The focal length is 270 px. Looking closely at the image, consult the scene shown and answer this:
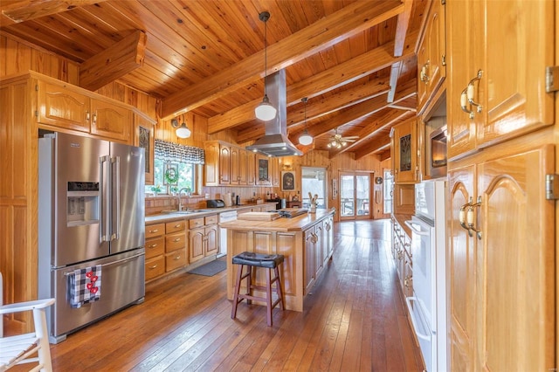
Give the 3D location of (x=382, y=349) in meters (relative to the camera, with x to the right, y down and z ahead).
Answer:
(0.81, 1.30, 2.16)

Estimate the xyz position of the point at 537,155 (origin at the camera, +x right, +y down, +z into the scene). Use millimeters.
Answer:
(531, -62, 561)

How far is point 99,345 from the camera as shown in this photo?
2.21 m

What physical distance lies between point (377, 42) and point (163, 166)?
3.74 m

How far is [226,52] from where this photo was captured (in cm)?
328

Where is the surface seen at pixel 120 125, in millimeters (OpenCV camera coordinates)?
(-1718, -658, 2953)

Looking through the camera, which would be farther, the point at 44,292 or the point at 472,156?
the point at 44,292

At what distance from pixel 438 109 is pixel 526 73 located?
1478mm

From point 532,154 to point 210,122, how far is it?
5389mm

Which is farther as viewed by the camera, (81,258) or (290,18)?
(290,18)

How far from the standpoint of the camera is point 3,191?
7.75 feet

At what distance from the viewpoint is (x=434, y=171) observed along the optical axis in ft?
7.64

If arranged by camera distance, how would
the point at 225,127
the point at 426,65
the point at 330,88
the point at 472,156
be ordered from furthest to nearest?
the point at 225,127 > the point at 330,88 > the point at 426,65 > the point at 472,156

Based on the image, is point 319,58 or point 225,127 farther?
point 225,127

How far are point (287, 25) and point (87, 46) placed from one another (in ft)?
6.92

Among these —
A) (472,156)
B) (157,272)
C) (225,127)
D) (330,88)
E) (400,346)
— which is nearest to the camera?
(472,156)

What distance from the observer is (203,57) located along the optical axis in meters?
3.31

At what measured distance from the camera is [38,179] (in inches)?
88.7

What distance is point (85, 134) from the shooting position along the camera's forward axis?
2.59 metres

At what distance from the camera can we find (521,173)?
2.04ft

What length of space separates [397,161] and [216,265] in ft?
10.7

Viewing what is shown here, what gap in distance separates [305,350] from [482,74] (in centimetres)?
214

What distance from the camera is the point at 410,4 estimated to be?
249cm
